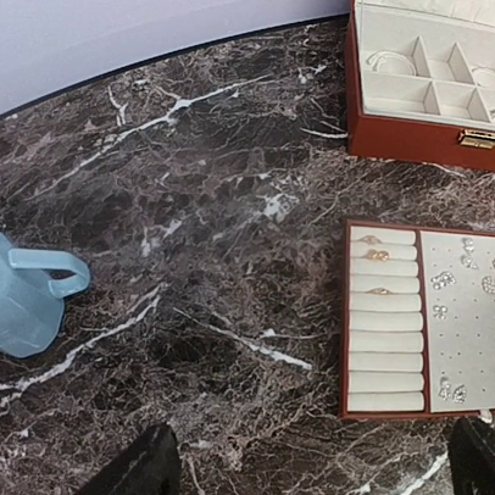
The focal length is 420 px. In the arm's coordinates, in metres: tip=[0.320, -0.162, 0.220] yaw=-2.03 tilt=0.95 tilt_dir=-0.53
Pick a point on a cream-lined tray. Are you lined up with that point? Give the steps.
Cream-lined tray: at (459, 317)
Where the gripper would land, going straight down: (287, 446)
Error right in the image ≈ 0.131 m
Error up in the image ≈ 0.090 m
Image right, in the arm's axes = (cos(yaw), sin(yaw)) = (cos(-2.03), sin(-2.03)) = (-0.443, -0.896)
Image up, in the arm's axes = (-sin(yaw), cos(yaw)) = (0.896, -0.443)
Move = error right * image right + error up * image up = 0.131 * (-0.443, -0.896) + 0.090 * (0.896, -0.443) = (0.023, -0.157) m
Goal = tip + move = (0.320, -0.162) + (0.023, -0.157) = (0.343, -0.319) m
Length of the move = sqrt(0.023^2 + (-0.157)^2) = 0.159 m
Lined up (within 0.02 m)? 0.159 >= 0.02, so no
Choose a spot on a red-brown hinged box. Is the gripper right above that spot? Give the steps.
Red-brown hinged box: at (448, 88)
Where the gripper would land, going straight down: (287, 446)
Error right in the image ≈ 0.166 m
Error up in the image ≈ 0.336 m
Image right, in the arm's axes = (cos(yaw), sin(yaw)) = (cos(-2.03), sin(-2.03)) = (-0.443, -0.896)
Image up, in the arm's axes = (-sin(yaw), cos(yaw)) = (0.896, -0.443)
Move = error right * image right + error up * image up = 0.166 * (-0.443, -0.896) + 0.336 * (0.896, -0.443) = (0.228, -0.298) m
Goal = tip + move = (0.320, -0.162) + (0.228, -0.298) = (0.548, -0.460) m
Length of the move = sqrt(0.228^2 + (-0.298)^2) = 0.375 m
Lined up (within 0.02 m)? 0.375 >= 0.02, so no
